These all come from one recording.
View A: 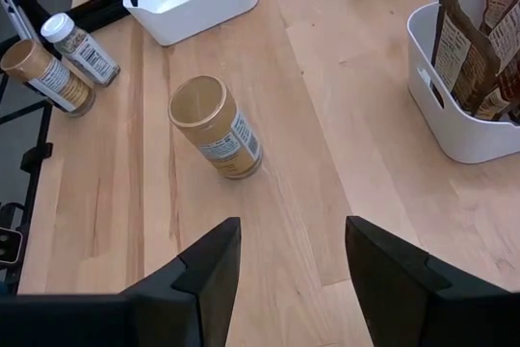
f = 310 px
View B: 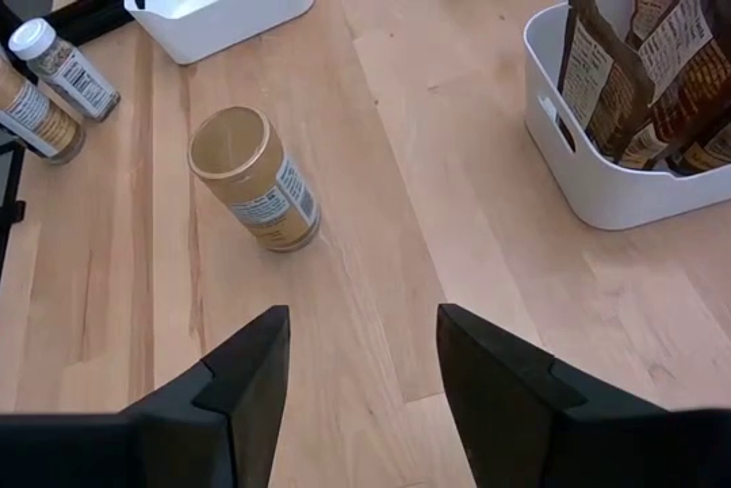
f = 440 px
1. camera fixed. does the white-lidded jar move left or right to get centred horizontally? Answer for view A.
right
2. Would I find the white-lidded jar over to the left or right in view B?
left
